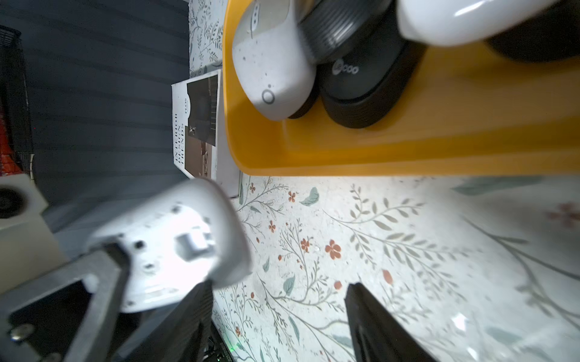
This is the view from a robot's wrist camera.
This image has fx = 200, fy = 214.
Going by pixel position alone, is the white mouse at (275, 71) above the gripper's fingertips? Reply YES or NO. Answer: YES
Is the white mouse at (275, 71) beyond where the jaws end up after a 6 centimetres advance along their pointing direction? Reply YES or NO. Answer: YES
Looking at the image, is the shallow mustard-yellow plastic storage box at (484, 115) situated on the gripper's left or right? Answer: right
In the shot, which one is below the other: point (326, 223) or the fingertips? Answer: the fingertips
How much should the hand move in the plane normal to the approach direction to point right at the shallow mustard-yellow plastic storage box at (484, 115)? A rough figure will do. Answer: right by 4 inches; up by 3 inches
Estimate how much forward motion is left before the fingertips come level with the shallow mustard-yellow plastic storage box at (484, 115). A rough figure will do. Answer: 2 inches
